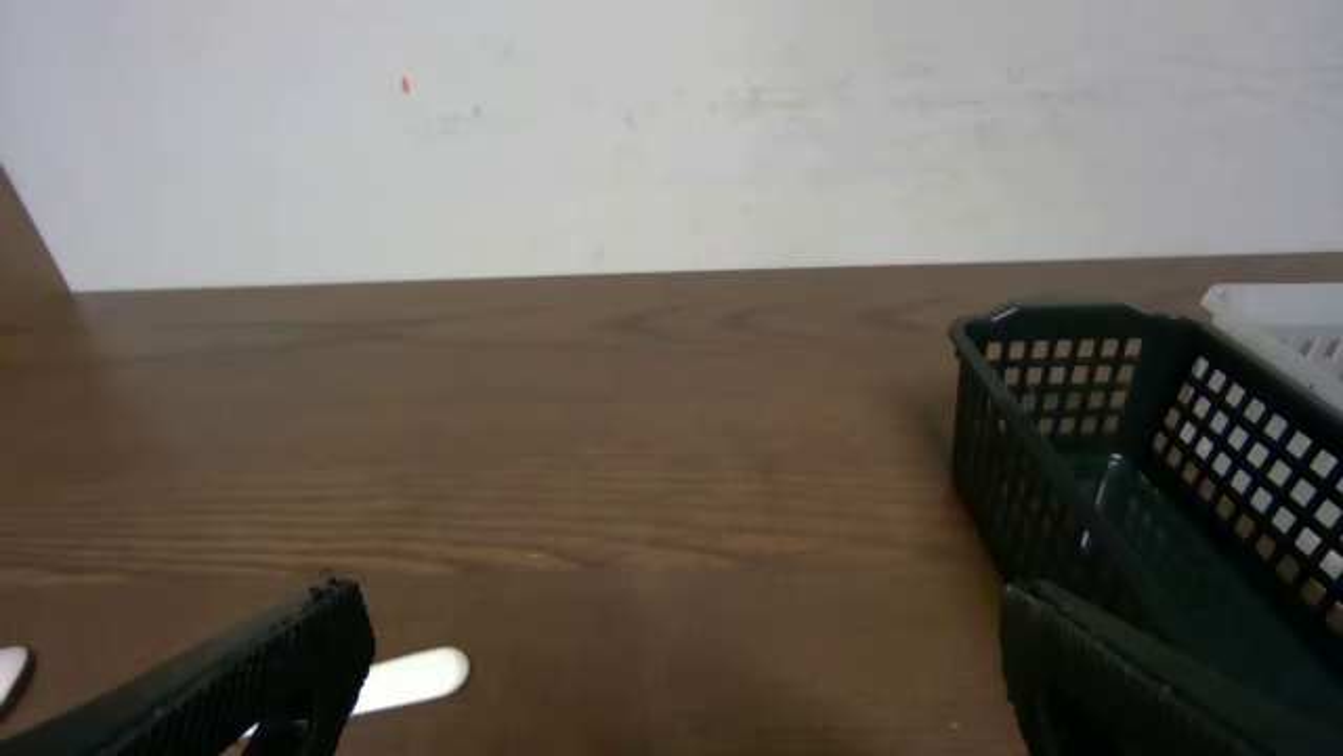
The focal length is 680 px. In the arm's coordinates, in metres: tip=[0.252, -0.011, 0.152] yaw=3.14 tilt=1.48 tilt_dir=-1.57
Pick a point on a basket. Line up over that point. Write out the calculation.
Basket: at (1148, 452)
Where the gripper would land: below the picture
Gap right in the picture ~ 0.249 m
Gap up in the picture ~ 0.221 m
Picture right, in the arm's axes = (cos(yaw), sin(yaw)) = (cos(3.14), sin(3.14)) = (-1.000, 0.002)
Picture up, in the arm's axes = (-sin(yaw), cos(yaw)) = (-0.002, -1.000)
Move = gap right * picture right + gap up * picture up = 0.249 * (-1.000, 0.002) + 0.221 * (-0.002, -1.000) = (-0.249, -0.221) m
New position = tip + move = (0.252, -0.011) + (-0.249, -0.221) = (0.003, -0.232) m
Length of the move = sqrt((-0.249)**2 + (-0.221)**2) = 0.333 m
Lined up before moving (within 0.02 m)? 0.333 >= 0.02, so no
